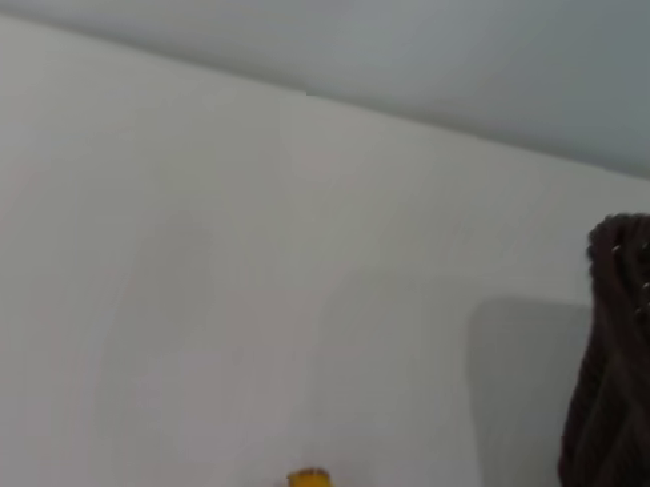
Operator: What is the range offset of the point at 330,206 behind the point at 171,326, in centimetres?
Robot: 8.1
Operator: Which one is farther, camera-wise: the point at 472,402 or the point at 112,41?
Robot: point at 112,41
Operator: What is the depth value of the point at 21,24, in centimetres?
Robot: 45.1
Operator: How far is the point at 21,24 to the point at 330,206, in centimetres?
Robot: 20.4
